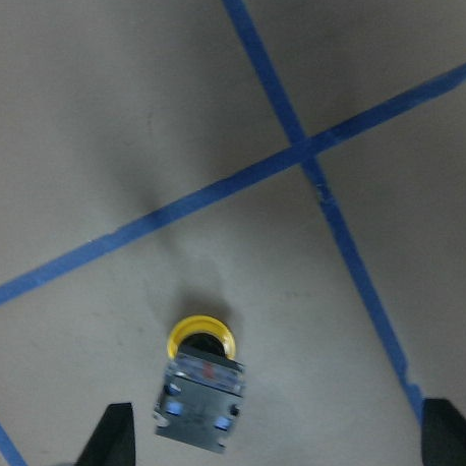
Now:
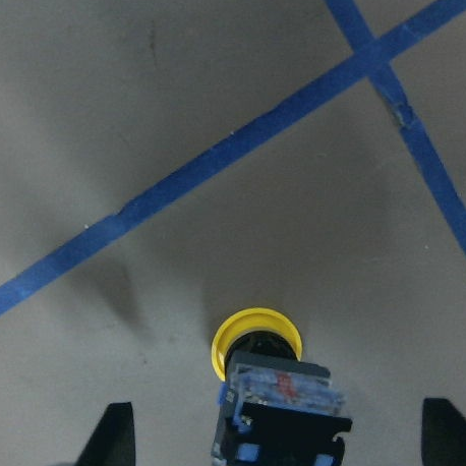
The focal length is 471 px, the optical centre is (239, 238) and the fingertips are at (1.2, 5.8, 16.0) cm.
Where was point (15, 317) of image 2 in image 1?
[31, 298]
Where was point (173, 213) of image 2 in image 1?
[151, 239]
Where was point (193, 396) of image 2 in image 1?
[154, 375]
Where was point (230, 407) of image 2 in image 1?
[168, 378]
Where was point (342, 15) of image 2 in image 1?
[284, 119]
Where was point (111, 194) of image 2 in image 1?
[109, 220]
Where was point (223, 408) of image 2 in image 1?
[164, 379]
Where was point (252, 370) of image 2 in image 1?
[187, 358]
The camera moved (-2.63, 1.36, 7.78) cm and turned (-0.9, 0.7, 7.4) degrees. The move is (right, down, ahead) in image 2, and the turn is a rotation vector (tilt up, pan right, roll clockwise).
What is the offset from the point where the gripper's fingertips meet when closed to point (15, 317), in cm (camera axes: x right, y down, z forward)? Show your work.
Same point in image 1: (31, 298)
Lens distortion: small
With the camera's turn undone = (31, 298) rotated by (0.9, -0.7, -7.4) degrees = (34, 318)
Shift in x = 34 - 15 = 19 px
Pixels from centre = 34 - 239 = -205 px
Depth = (focal length * move right - pixels from centre * move ahead) / shift = (471 * (-2.63) - (-205) * 7.78) / 19 = (-1238.73 - (-1594.9)) / 19 = 356.17 / 19 = 18.7 cm
Right of the camera = (x - centre x) * depth / focal length = (15 - 239) * 18.7 / 471 = -8.9 cm
Down from the camera = (y - centre y) * depth / focal length = (317 - 238) * 18.7 / 471 = 3.1 cm
Offset = (right, down, depth) - fingertips = (-8.9, 3.1, 18.7) - (1.2, 5.8, 16.0) = (-10.1, -2.7, 2.7) cm
Between the fingers? no
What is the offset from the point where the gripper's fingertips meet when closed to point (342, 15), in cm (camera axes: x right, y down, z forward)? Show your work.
Same point in image 1: (284, 119)
Lens distortion: small
With the camera's turn undone = (284, 119) rotated by (0.9, -0.7, -7.4) degrees = (262, 107)
Shift in y = 107 - 15 = 92 px
Pixels from centre = 107 - 238 = -131 px
Depth = (focal length * move down - pixels from centre * move ahead) / shift = (471 * 1.36 - (-131) * 7.78) / 92 = (640.56 - (-1019.18)) / 92 = 1659.74 / 92 = 18.0 cm
Right of the camera = (x - centre x) * depth / focal length = (342 - 239) * 18.0 / 471 = 3.9 cm
Down from the camera = (y - centre y) * depth / focal length = (15 - 238) * 18.0 / 471 = -8.5 cm
Offset = (right, down, depth) - fingertips = (3.9, -8.5, 18.0) - (1.2, 5.8, 16.0) = (2.7, -14.3, 2.0) cm
Between the fingers? no
